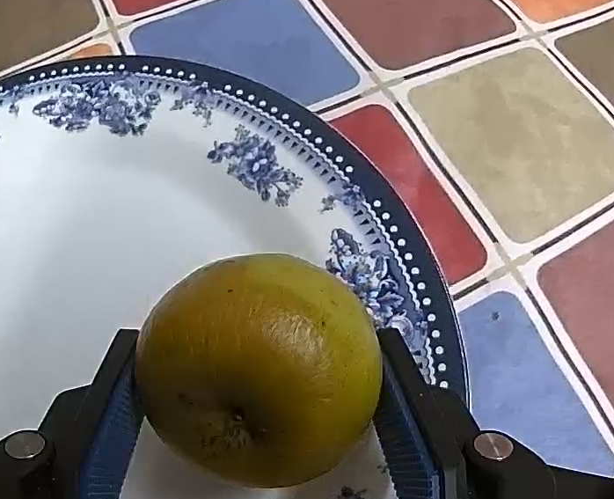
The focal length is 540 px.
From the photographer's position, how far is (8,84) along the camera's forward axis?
0.537 feet

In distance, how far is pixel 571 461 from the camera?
129mm

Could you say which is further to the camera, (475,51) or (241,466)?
(475,51)

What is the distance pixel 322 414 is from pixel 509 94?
14.1 cm

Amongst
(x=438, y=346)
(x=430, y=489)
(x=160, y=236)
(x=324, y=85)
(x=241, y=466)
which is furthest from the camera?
(x=324, y=85)

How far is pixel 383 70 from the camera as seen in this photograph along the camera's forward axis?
18.3 centimetres

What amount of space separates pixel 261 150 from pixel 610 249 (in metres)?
0.12

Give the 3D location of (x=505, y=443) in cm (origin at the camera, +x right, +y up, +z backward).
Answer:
(3.1, -3.1, -7.8)

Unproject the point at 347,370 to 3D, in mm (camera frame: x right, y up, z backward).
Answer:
(7, -21, -92)

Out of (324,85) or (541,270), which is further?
(324,85)

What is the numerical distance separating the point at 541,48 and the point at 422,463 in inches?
6.92

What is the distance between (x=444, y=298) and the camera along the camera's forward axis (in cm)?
13.2

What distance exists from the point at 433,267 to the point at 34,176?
0.12 meters

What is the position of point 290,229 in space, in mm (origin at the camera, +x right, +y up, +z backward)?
(-4, 5, -147)

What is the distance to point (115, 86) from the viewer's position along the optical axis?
0.539 ft

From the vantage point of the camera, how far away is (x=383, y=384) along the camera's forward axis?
0.330ft

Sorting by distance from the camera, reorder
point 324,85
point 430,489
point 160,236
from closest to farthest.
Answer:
point 430,489 → point 160,236 → point 324,85

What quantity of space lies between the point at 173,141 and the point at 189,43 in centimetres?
5.3

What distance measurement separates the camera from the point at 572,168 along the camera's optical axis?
0.549 feet

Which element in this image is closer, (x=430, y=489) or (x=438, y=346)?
(x=430, y=489)

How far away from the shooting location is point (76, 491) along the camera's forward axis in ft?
0.22

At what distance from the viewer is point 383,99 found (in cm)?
17.8
